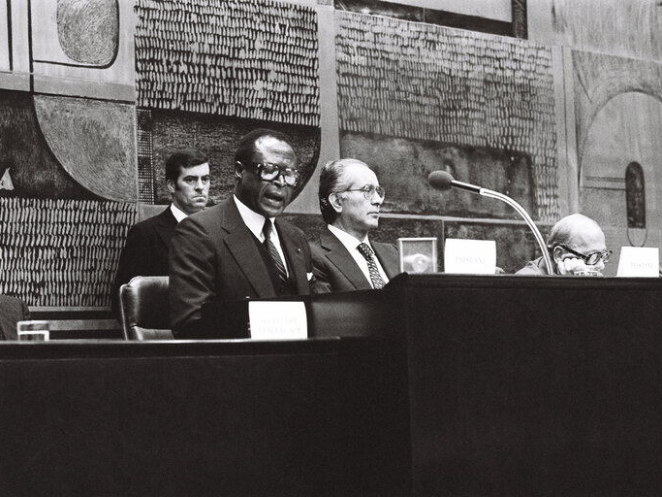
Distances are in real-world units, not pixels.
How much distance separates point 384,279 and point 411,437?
3.48 m

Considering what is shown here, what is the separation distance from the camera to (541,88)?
507 inches

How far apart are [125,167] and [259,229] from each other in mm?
2990

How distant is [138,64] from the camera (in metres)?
9.99

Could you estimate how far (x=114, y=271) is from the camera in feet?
31.4

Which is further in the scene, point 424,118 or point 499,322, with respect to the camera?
point 424,118

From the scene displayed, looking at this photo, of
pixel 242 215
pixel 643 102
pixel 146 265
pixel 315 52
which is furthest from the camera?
pixel 643 102

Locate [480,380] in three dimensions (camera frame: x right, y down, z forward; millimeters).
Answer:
(329, 290, 4653)

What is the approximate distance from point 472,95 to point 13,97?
12.6 feet

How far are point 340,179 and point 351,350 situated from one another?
3.24 metres

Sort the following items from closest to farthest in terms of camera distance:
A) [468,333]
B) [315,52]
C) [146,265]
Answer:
[468,333]
[146,265]
[315,52]

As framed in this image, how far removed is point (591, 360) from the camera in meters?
4.94

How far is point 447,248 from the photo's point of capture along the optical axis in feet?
16.9

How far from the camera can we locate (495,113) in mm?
12525

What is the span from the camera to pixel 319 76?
11.2 metres

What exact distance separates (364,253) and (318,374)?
9.87 feet

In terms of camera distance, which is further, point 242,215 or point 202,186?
point 202,186

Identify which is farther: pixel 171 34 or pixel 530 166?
pixel 530 166

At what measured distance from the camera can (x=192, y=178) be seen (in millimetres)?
9640

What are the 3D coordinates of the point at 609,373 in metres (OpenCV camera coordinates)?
(0.66, 0.29, 4.98)

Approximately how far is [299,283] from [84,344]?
2.36 m

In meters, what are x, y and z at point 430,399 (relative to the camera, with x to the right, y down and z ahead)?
(0.21, 0.32, 4.51)

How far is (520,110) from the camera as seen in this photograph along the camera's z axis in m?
12.7
